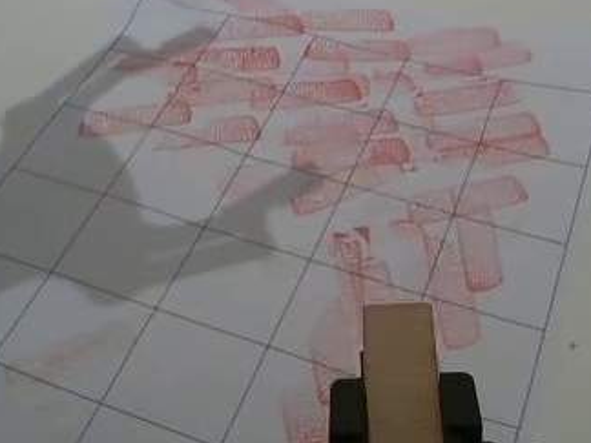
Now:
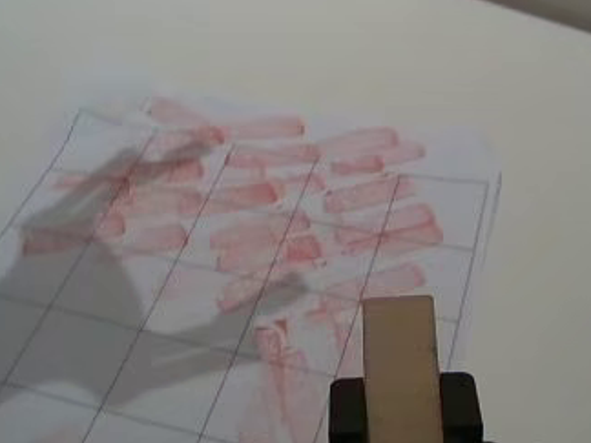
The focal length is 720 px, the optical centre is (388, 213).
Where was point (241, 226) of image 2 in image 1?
[319, 122]
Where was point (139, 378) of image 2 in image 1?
[200, 277]
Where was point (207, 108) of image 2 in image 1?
out of view
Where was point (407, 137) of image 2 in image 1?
[509, 38]
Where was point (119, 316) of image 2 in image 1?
[180, 210]
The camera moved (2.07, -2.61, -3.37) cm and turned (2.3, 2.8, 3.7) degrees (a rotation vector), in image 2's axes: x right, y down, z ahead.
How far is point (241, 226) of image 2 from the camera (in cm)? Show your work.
Same point in image 1: (319, 122)
Lens distortion: small
Without the rotation = (319, 122) rotated by (-2.3, -2.8, -3.7) degrees = (279, 157)
Disparity in y = 157 − 226 = -69 px
Pixels from centre = 157 − 213 = -56 px
Depth = (focal length × move down − pixels from centre × move ahead) ÷ disparity = (720 × (-2.61) − (-56) × (-3.37)) ÷ (-69) = (-1879.2 − 188.72) ÷ (-69) = -2067.92 ÷ (-69) = 30.0 cm
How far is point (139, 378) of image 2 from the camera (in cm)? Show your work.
Same point in image 1: (200, 277)
Lens distortion: small
Without the rotation = (200, 277) rotated by (-2.3, -2.8, -3.7) degrees = (167, 321)
Disparity in y = 321 − 378 = -57 px
Pixels from centre = 321 − 213 = 108 px
Depth = (focal length × move down − pixels from centre × move ahead) ÷ disparity = (720 × (-2.61) − 108 × (-3.37)) ÷ (-57) = (-1879.2 − (-363.96)) ÷ (-57) = -1515.24 ÷ (-57) = 26.6 cm
